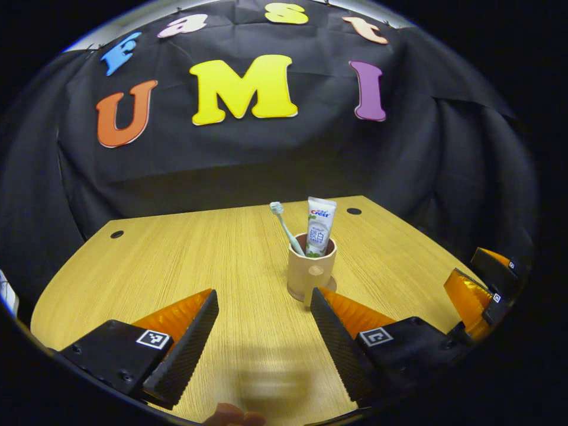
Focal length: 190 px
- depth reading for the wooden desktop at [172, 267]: 367 millimeters
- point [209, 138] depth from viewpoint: 473 millimeters
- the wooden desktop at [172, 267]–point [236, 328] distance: 231 millimeters
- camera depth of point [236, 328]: 248 millimeters
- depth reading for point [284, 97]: 469 millimeters
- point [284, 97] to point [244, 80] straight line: 137 millimeters
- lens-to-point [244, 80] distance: 420 millimeters
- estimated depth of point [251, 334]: 238 millimeters
